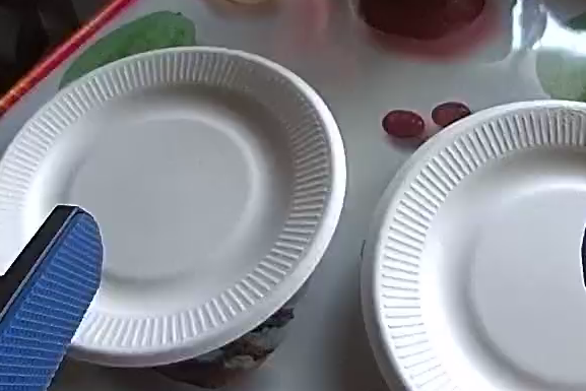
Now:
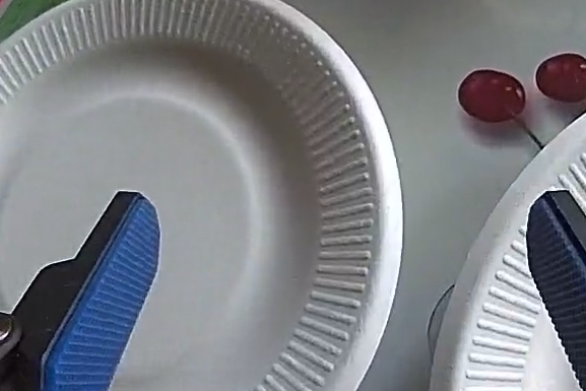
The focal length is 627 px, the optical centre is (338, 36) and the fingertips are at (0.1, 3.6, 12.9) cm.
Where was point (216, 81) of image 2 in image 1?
[233, 109]
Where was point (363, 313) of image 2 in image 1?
[314, 238]
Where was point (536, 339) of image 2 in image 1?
[425, 258]
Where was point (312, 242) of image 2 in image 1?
[288, 201]
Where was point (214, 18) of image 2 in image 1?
[231, 72]
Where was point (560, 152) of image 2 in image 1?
[433, 147]
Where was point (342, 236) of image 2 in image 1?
[308, 192]
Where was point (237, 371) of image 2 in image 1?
[228, 273]
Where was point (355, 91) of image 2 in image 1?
[321, 110]
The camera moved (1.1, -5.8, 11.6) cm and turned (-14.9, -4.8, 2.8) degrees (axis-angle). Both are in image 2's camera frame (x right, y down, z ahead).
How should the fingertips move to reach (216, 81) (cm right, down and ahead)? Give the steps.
In image 1: (233, 109)
Lens distortion: small
Corrected for the turn = (233, 109) rotated by (14.9, 4.8, -2.8) degrees = (286, -51)
Parallax in y = -51 − 81 = -132 px
Pixels from centre = -51 − 36 = -87 px
Depth = (focal length × move down − pixels from centre × move ahead) ÷ parallax = (627 × (-5.8) − (-87) × 11.6) ÷ (-132) = (-3636.6 − (-1009.2)) ÷ (-132) = -2627.4 ÷ (-132) = 19.9 cm
Right of the camera = (x − centre x) × depth ÷ focal length = (216 − 338) × 19.9 ÷ 627 = -3.9 cm
Down from the camera = (y − centre y) × depth ÷ focal length = (81 − 36) × 19.9 ÷ 627 = 1.4 cm
From the fingertips = (right, down, depth) − fingertips = (-3.9, 1.4, 19.9) − (0.1, 3.6, 12.9) = (-4.0, -2.2, 7.0) cm
Is that point where the fingertips would close? no
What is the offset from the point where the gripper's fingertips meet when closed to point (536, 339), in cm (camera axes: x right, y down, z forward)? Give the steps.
In image 1: (425, 258)
Lens distortion: too large to triangulate
Depth by eye ≈ 13.7 cm
Right of the camera ≈ 4.9 cm
Down from the camera ≈ 7.5 cm
From the fingertips = (right, down, depth) − fingertips = (4.9, 7.5, 13.7) − (0.1, 3.6, 12.9) = (4.8, 3.9, 0.8) cm
Is that point where the fingertips would close? no
